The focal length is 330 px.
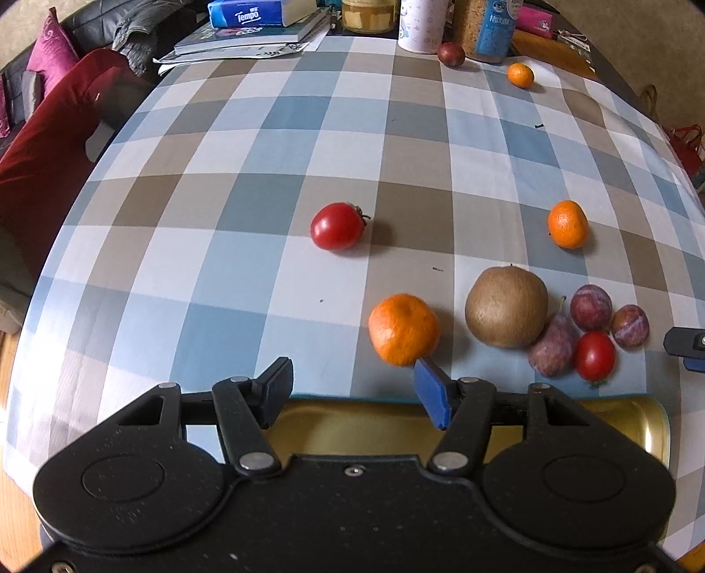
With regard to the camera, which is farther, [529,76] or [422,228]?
[529,76]

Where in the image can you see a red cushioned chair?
[53,132]

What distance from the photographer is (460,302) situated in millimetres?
227

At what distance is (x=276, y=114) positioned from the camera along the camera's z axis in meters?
0.315

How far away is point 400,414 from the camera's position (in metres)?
0.189

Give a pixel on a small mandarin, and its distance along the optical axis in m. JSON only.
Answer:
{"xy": [520, 74], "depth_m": 0.334}

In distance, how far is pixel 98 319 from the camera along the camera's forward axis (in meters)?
0.220

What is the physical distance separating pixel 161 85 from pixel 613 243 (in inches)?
24.73

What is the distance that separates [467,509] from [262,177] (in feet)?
0.943

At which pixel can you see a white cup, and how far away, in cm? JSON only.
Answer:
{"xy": [420, 22], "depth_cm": 33.3}

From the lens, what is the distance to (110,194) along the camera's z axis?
277mm

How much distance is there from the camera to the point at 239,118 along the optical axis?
315 millimetres

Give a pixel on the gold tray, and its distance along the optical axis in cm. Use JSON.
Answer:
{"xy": [617, 418], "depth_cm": 18.0}

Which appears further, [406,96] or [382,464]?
[406,96]

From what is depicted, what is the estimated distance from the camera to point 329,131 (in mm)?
300

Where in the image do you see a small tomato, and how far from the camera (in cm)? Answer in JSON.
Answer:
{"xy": [594, 355], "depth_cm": 18.2}

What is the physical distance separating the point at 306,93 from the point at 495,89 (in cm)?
24.4

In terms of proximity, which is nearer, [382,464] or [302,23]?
[382,464]

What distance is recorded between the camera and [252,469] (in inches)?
2.22

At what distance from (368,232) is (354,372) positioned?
107 millimetres

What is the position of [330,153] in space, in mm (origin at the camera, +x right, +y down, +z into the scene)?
(-24, -125, 287)

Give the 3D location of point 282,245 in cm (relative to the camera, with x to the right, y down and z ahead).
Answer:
(-5.6, -3.2, 24.6)

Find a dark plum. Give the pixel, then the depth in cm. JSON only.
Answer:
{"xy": [451, 54], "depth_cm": 34.2}
